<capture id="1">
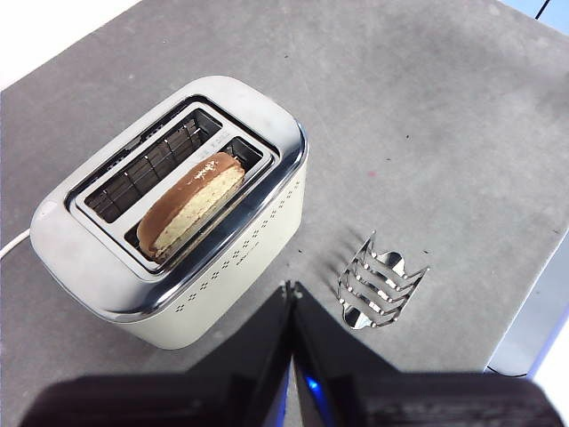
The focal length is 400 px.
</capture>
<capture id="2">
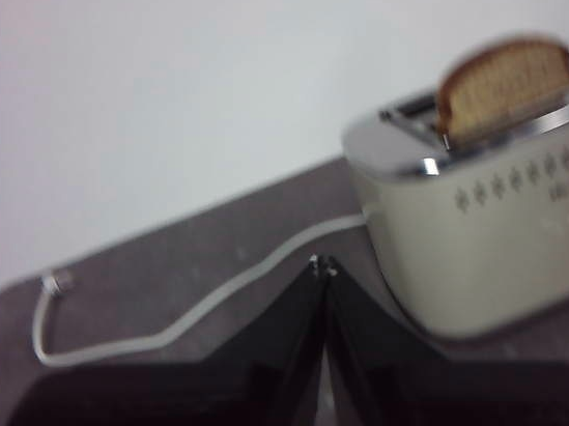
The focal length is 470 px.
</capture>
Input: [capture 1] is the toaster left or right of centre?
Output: Left.
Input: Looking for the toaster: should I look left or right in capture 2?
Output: Right.
